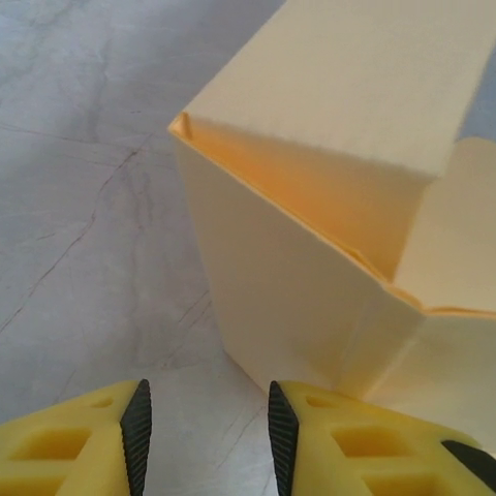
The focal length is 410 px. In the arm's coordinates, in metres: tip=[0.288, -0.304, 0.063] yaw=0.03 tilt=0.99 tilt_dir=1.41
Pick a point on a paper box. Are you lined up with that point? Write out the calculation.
Paper box: at (371, 243)
Going straight down, the gripper lands at: (170, 423)
Gap right in the picture ≈ 0.010 m
Gap up in the picture ≈ 0.015 m
Picture right, in the arm's axes = (cos(yaw), sin(yaw)) = (cos(0.03), sin(0.03)) = (1.000, 0.030)
Picture up, in the arm's axes = (-sin(yaw), cos(yaw)) = (-0.030, 1.000)
Move = gap right × picture right + gap up × picture up = 0.010 × (1.000, 0.030) + 0.015 × (-0.030, 1.000) = (0.010, 0.015) m
New position = tip + move = (0.288, -0.304) + (0.010, 0.015) = (0.298, -0.289) m
Length of the move = √(0.010² + 0.015²) = 0.018 m
Lined up (within 0.02 m)? 0.018 < 0.02, so yes
